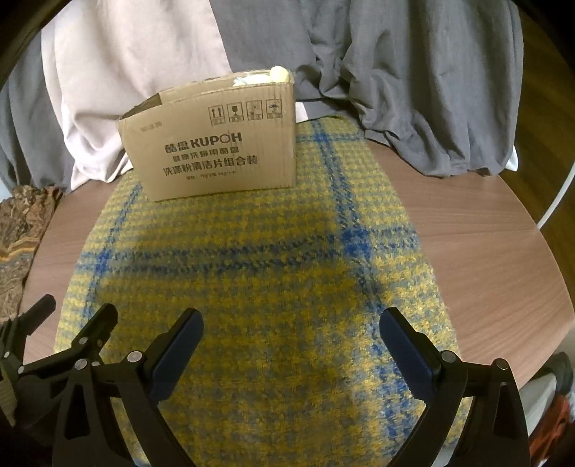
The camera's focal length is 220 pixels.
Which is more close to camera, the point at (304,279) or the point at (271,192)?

The point at (304,279)

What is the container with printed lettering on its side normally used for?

Packing, storing or shipping goods

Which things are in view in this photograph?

A cardboard box, a yellow and blue checked cloth, a wooden-looking table, grey and pale fabric, a patterned brown cloth and black gripper parts are in view.

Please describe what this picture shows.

The picture shows a cardboard box resting at the far end of a checked cloth on a table, with draped fabric behind it and black gripper parts in the foreground.

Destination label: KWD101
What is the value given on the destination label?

KWD101

